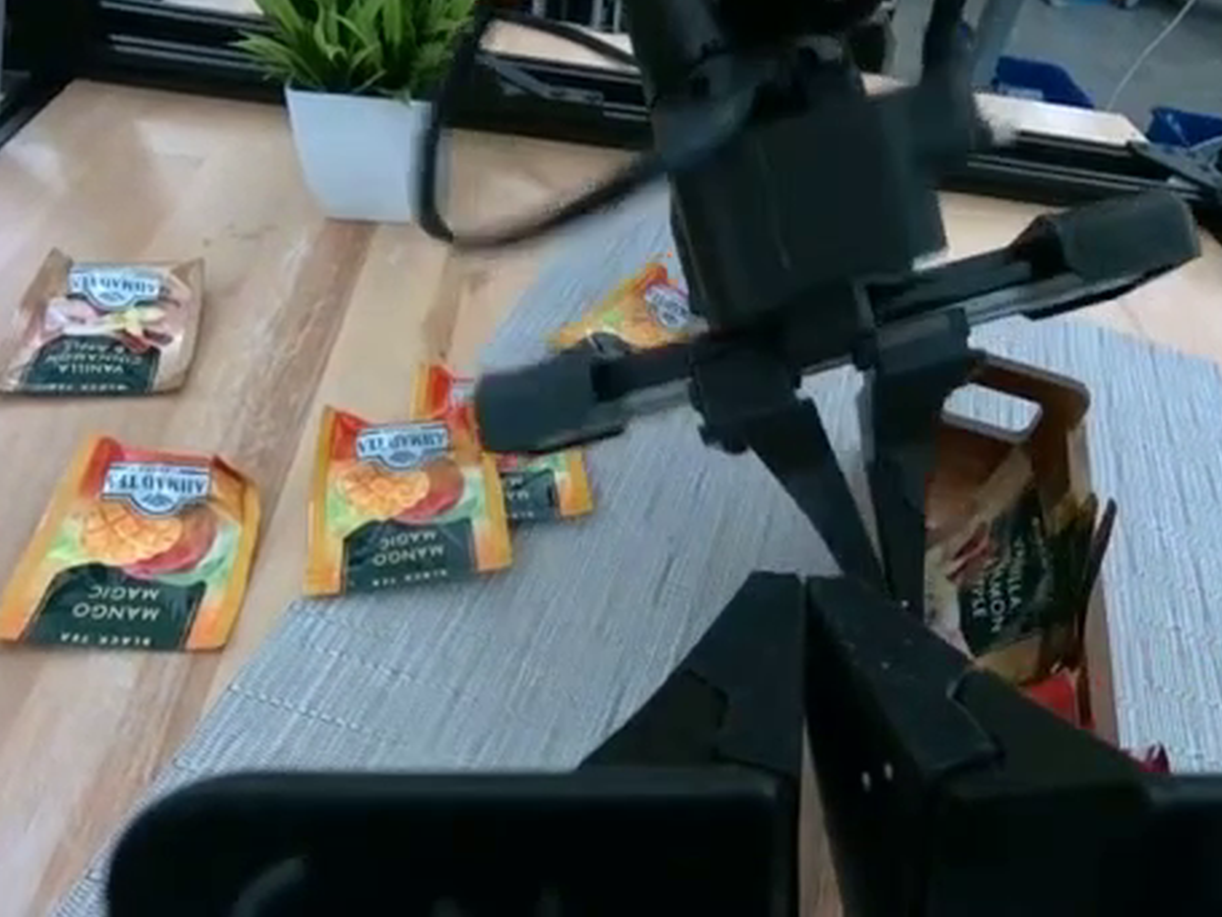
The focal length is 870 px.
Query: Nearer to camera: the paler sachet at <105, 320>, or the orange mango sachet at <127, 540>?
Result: orange mango sachet
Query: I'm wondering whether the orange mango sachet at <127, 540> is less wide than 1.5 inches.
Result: No.
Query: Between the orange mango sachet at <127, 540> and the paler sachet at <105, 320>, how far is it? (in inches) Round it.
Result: 5
